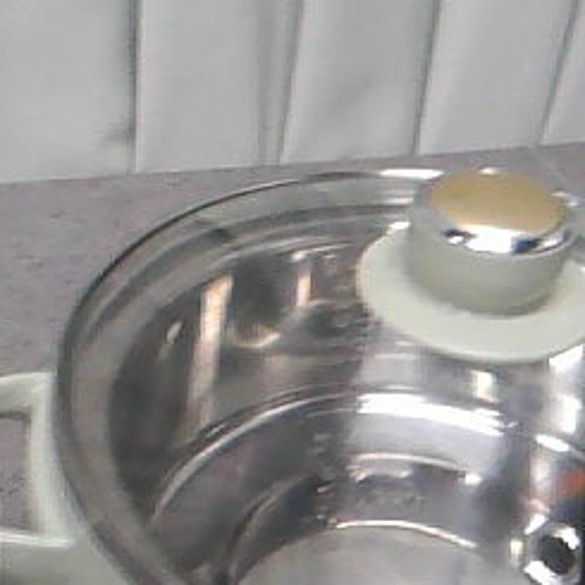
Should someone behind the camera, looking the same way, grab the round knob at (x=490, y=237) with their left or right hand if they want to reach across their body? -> Left
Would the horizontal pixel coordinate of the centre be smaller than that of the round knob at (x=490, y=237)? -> Yes
